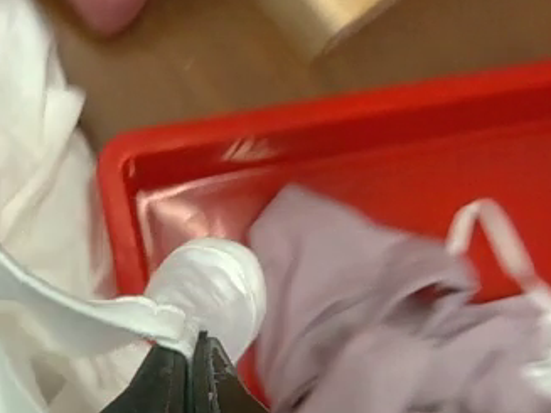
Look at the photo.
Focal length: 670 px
### the depth at the mauve-pink cloth at (405, 346) in inches? Round it.
13 in

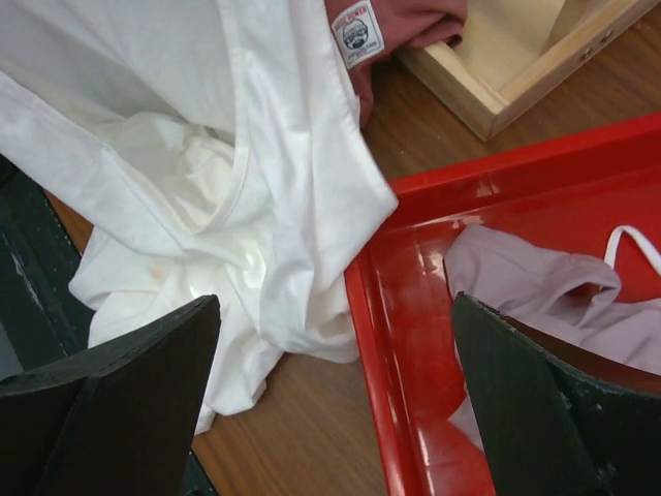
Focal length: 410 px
### the depth at the mauve cloth at (538, 288) in inches? Round it.
13 in

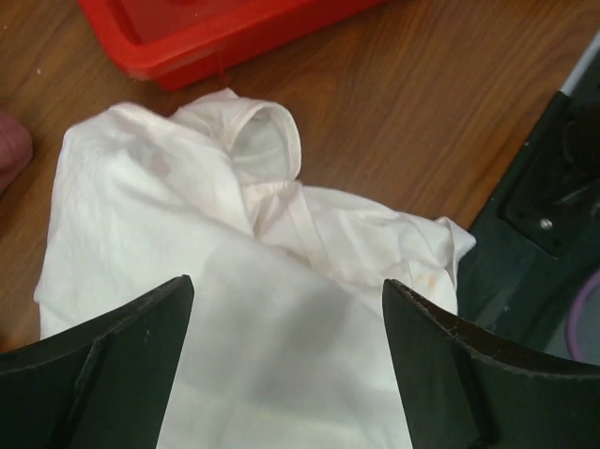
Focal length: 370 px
### the depth at the wood table at (423, 112) in inches? Round it.
12 in

